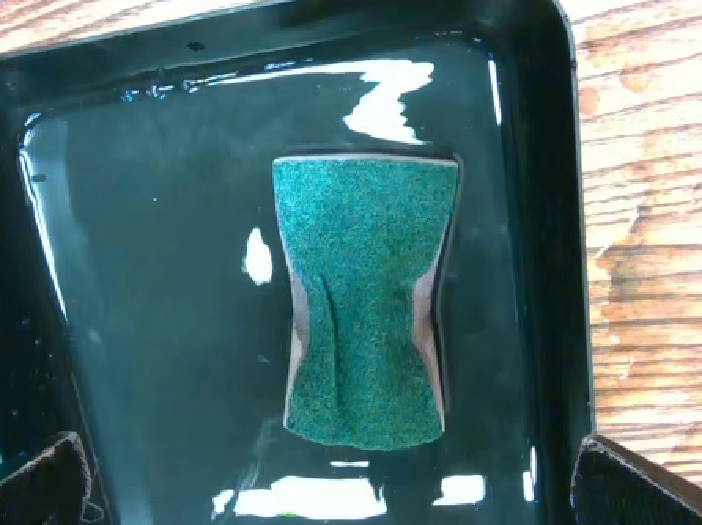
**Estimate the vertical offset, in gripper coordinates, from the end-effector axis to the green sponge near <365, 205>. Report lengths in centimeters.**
Up 2.8 centimeters

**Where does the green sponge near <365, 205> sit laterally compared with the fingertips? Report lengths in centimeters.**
Right 1.1 centimeters

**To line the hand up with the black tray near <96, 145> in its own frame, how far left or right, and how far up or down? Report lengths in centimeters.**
Left 8.3 centimeters and up 3.8 centimeters

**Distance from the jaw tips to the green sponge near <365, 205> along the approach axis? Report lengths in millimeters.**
73 millimeters

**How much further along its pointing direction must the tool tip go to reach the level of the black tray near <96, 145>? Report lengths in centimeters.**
11.2 centimeters

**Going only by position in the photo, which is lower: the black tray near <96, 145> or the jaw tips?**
The jaw tips

